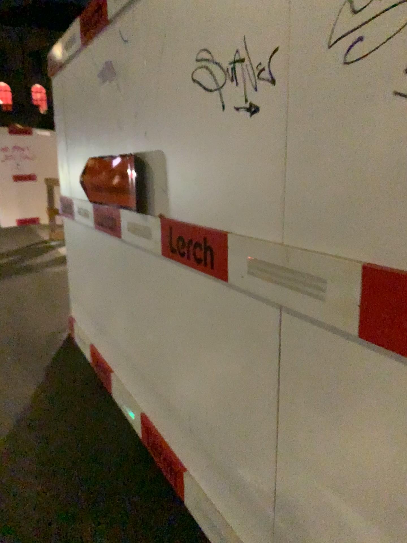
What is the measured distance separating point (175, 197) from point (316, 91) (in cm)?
78

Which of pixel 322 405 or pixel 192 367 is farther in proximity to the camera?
pixel 192 367

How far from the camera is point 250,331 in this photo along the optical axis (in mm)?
1271

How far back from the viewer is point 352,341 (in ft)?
3.04

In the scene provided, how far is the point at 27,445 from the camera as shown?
2.21m

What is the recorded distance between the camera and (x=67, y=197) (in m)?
2.99

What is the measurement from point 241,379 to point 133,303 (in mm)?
926

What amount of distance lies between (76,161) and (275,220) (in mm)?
2032

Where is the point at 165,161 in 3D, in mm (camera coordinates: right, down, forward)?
(-138, -387, 1686)

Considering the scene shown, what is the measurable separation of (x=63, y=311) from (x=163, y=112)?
9.54 ft

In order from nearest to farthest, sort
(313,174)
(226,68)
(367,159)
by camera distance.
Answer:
(367,159) < (313,174) < (226,68)

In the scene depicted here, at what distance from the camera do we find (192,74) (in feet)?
4.60

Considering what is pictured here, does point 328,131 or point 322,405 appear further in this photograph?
point 322,405

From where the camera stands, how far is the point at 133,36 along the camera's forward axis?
179 cm

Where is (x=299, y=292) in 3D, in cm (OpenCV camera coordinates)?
(22, 6, 103)

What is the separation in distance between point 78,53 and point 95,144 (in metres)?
0.54

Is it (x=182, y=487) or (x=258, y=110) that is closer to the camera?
(x=258, y=110)

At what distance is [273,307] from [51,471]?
147cm

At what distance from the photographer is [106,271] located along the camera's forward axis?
2.54m

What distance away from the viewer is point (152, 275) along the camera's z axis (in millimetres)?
1895

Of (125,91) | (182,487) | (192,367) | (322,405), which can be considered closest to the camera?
(322,405)

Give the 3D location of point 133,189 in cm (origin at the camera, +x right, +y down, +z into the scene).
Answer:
(-29, -33, 194)

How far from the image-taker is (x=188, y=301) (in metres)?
1.61
